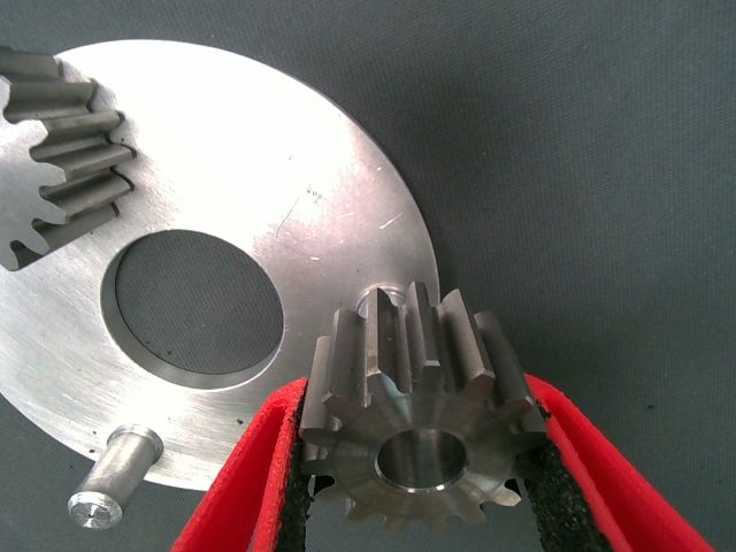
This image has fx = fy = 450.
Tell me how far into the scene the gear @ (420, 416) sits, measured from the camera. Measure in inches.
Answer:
Close to 2.9 inches.
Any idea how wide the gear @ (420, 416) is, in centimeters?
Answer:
The gear @ (420, 416): about 4.2 centimeters.
